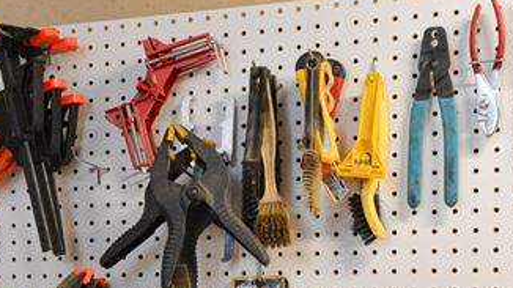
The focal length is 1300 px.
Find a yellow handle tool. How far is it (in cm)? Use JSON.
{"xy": [370, 150], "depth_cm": 157.7}
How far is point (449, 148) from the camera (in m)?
1.57
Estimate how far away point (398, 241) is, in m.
1.61
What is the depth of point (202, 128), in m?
1.69
